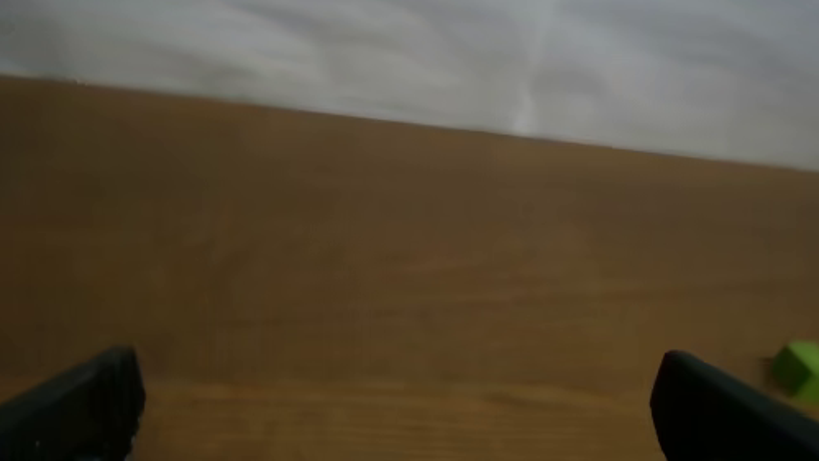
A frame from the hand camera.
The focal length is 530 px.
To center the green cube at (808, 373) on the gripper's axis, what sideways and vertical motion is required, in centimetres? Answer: To center the green cube at (808, 373) on the tool axis, the gripper moves 26.5 cm to the right and 19.3 cm down.
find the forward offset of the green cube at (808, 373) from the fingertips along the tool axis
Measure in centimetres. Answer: 20.5 cm.
